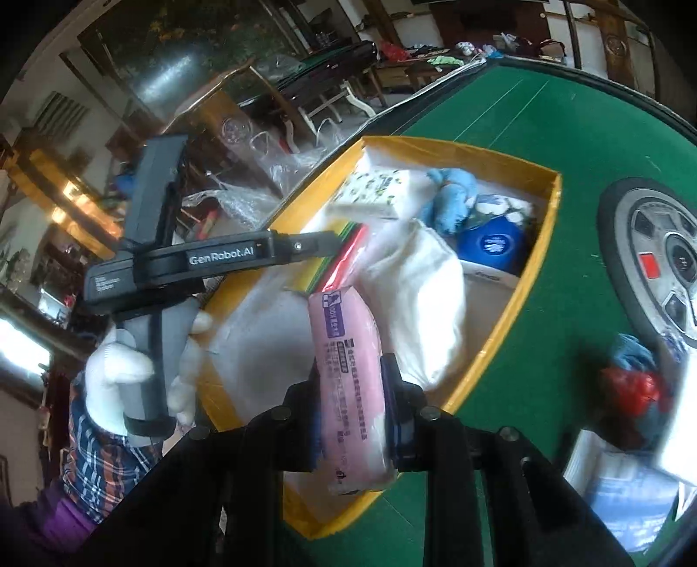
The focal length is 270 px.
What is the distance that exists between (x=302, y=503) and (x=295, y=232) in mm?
240

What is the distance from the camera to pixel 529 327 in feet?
0.458

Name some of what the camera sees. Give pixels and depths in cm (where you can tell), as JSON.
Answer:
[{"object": "yellow box", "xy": [539, 261]}, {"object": "pink tissue pack", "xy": [349, 383], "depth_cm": 9.0}]

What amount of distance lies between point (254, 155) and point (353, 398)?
750 millimetres

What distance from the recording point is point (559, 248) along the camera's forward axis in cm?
15.1

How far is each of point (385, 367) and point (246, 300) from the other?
0.640 feet

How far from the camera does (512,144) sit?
0.215 meters

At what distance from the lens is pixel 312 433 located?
79 millimetres

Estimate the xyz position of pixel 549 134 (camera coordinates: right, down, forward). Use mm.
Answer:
(226, -182, 199)

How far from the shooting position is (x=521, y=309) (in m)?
0.147

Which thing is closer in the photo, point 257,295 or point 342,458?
point 342,458

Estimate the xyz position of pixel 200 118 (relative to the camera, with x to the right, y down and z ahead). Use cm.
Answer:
(-41.2, -48.5, 53.3)

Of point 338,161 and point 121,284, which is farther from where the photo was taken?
point 338,161

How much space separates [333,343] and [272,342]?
5.29 inches

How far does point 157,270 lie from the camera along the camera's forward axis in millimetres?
93

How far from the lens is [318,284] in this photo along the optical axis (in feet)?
0.658

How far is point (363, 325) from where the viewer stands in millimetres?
99

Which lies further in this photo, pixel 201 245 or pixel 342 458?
pixel 201 245
